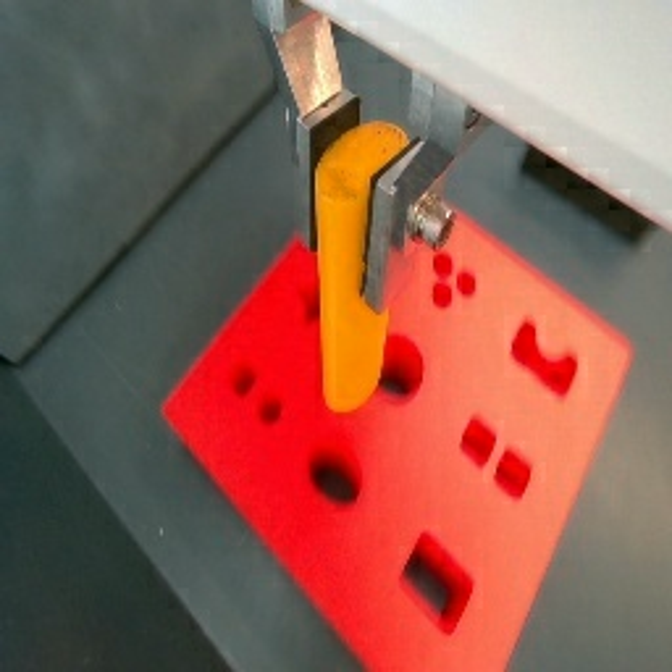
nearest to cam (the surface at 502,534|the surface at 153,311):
the surface at 502,534
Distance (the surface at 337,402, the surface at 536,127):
13.8 centimetres
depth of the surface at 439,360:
28.0 centimetres
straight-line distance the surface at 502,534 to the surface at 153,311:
29.8 centimetres
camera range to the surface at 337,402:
19.3 centimetres
